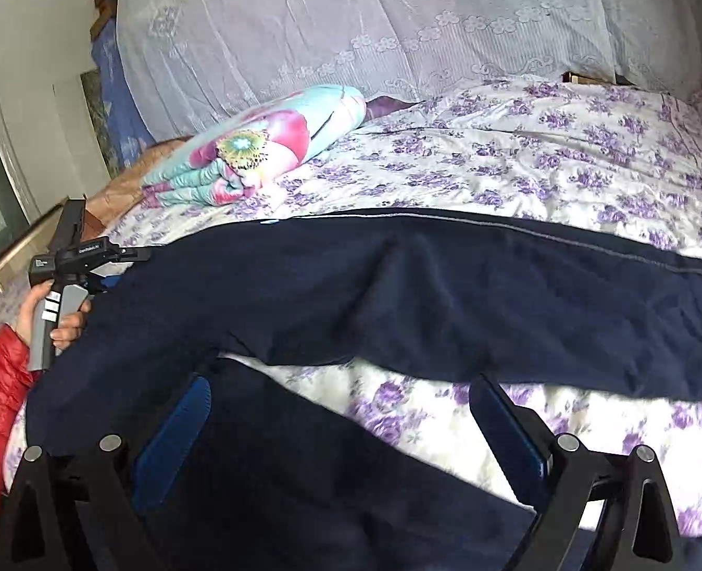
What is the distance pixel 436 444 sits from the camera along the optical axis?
0.154 m

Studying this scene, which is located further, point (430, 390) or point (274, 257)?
point (274, 257)

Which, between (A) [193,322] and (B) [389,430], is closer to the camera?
(B) [389,430]

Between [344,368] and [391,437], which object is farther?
[344,368]

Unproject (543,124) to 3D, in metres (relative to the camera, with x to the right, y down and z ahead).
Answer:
(0.319, -0.264, 0.411)

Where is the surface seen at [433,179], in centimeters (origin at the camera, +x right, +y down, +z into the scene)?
(11.7, -15.0, 42.7)

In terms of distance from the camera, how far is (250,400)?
19.1cm

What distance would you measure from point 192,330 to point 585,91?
690 mm

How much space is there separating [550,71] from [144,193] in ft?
3.172

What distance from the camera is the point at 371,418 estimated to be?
0.174 m

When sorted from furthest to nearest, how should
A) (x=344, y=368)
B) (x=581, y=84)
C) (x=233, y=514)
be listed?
(x=581, y=84) > (x=344, y=368) > (x=233, y=514)

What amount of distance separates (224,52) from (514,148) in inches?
32.49

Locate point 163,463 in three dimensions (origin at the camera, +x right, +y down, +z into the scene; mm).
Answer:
(-50, 49, 66)

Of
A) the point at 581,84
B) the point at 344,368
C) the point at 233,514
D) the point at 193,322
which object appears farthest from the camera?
the point at 581,84

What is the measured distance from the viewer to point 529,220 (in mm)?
276

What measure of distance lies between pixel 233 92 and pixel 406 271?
35.07 inches

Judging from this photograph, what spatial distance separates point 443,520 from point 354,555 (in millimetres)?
44

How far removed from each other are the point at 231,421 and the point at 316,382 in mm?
62

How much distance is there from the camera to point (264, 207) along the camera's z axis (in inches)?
18.15

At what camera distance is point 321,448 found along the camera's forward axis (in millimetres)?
157

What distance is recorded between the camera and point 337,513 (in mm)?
128

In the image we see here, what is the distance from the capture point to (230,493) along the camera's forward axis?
0.467ft

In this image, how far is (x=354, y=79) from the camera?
67.1cm
